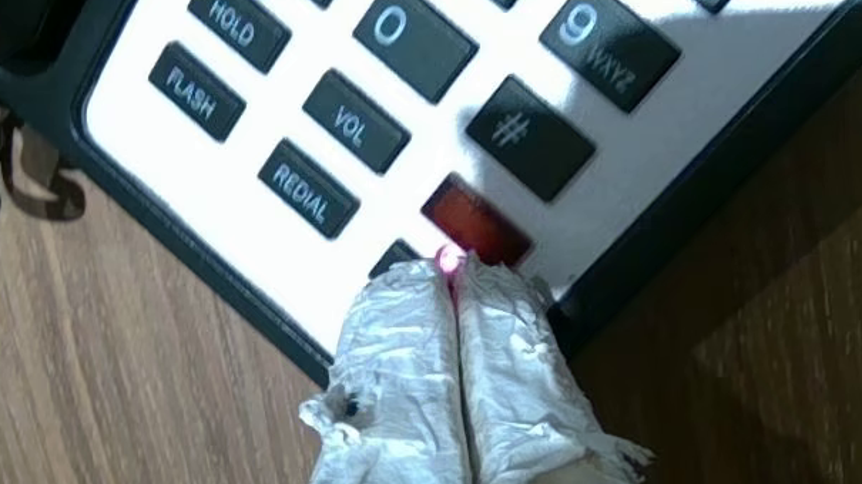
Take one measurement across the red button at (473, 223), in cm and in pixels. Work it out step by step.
Actual size: about 1.5 cm
Edge pixels: (436, 191), (517, 261)
Size in the image = sqrt((517 - 436)^2 + (261 - 191)^2) = 107 px
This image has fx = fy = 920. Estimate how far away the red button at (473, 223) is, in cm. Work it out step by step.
Depth = focal length * actual size / size in the image = 920 * 1.5 / 107 = 12.9 cm
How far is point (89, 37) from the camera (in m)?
0.137
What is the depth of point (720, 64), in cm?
10.9
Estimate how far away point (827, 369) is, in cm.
15.2
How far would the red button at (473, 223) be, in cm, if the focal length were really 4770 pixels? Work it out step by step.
Depth = focal length * actual size / size in the image = 4770 * 1.5 / 107 = 66.9 cm
